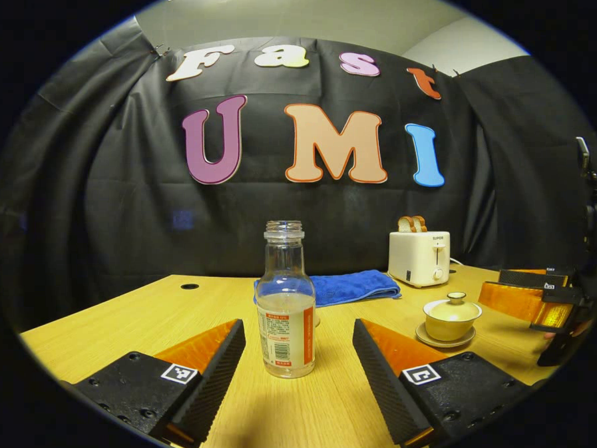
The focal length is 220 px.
> How far into the scene is the point at column 299, row 211, counting from the camera? A rough figure will do. Tell me briefly.
In camera coordinates, the point at column 299, row 211 has a depth of 26 inches.
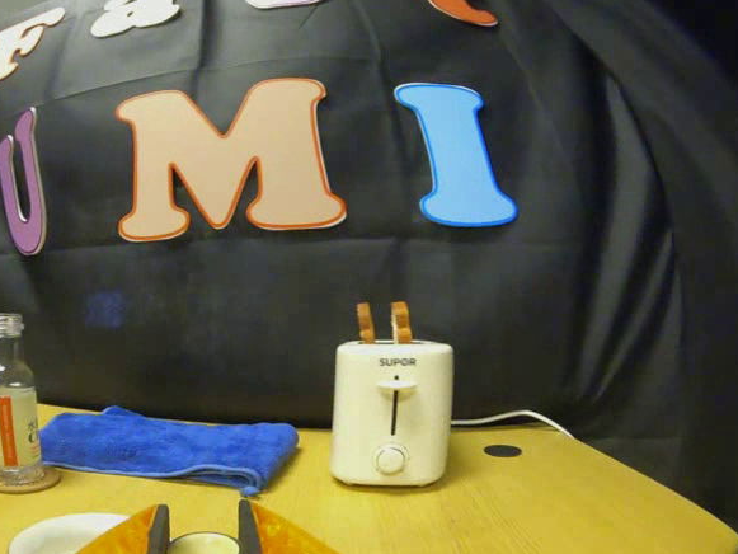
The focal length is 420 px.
> How far into the scene is the point at column 525, row 276, counting from the camera? A rough figure will do. Tell me briefly.
In camera coordinates, the point at column 525, row 276 has a depth of 26 inches.
